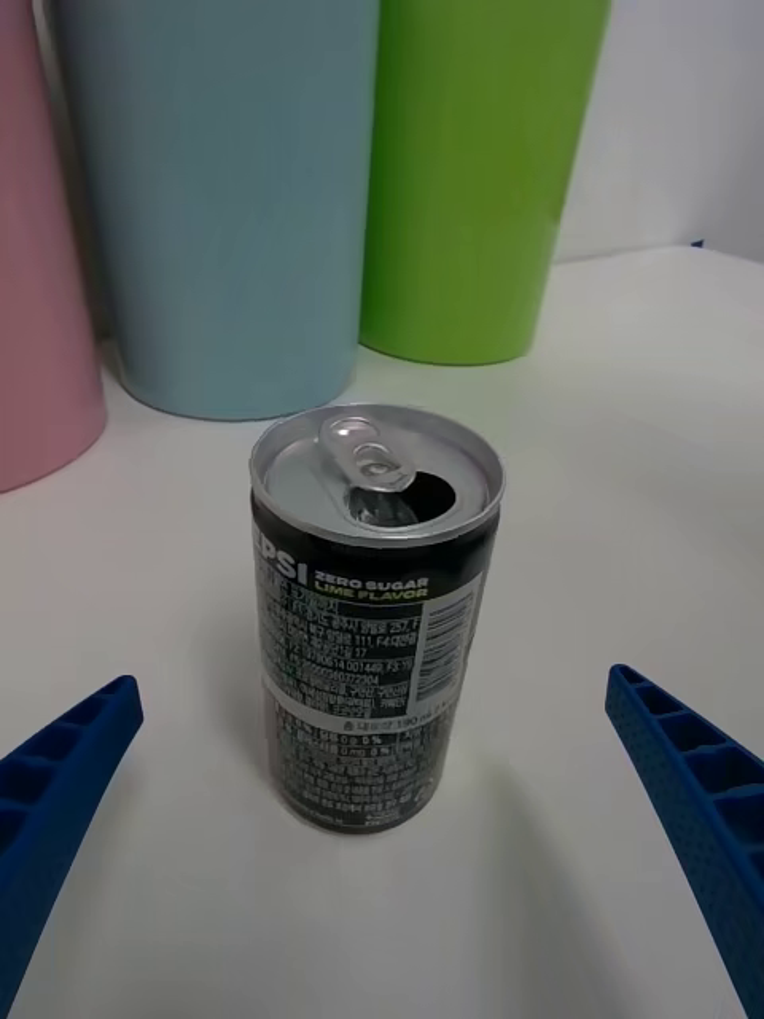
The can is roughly 5 cm across.
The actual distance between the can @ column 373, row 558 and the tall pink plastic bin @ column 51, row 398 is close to 24 cm.
